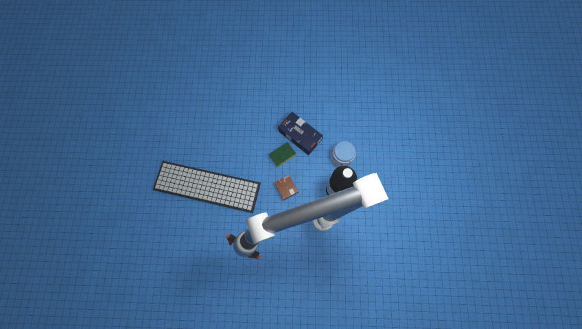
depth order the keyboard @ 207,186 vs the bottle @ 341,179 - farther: keyboard
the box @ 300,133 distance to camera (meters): 1.3
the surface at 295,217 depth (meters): 0.9
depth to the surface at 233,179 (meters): 1.3
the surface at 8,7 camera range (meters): 1.6
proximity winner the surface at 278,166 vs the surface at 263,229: surface at 263,229
